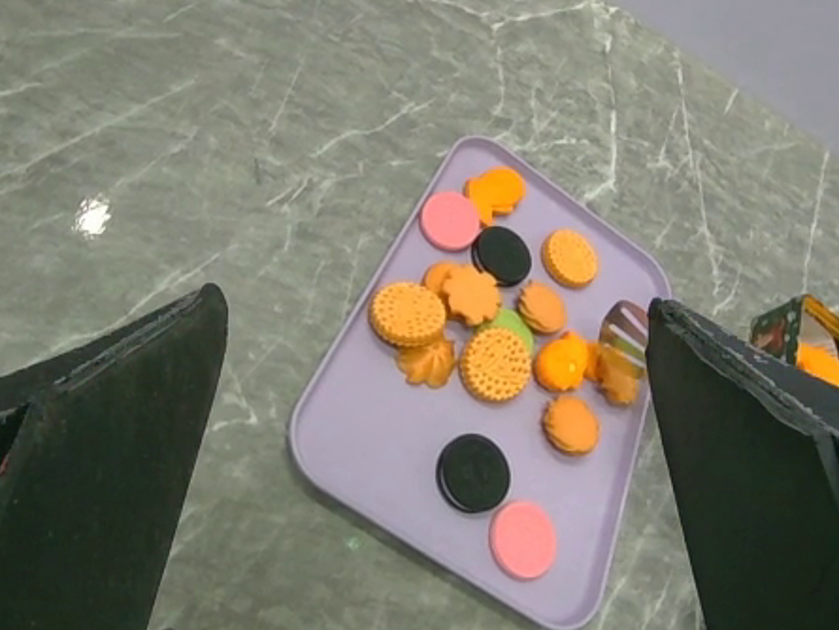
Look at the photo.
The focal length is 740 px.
Question: Of the two objects the black cookie @ x=472, y=464 and the pink cookie @ x=447, y=217, which is at the greater distance from the gripper's fingertips?
A) the black cookie
B) the pink cookie
Answer: B

Question: Work out the camera-relative left/right, up/down and forward/back move that takes the pink cookie @ x=447, y=217 to the spot where the lilac rectangular plastic tray @ x=372, y=434 is.
A) right: 43 mm / down: 129 mm / back: 98 mm
B) right: 43 mm / up: 129 mm / back: 98 mm
C) left: 43 mm / down: 129 mm / back: 98 mm
D) left: 43 mm / up: 129 mm / back: 98 mm
Answer: C

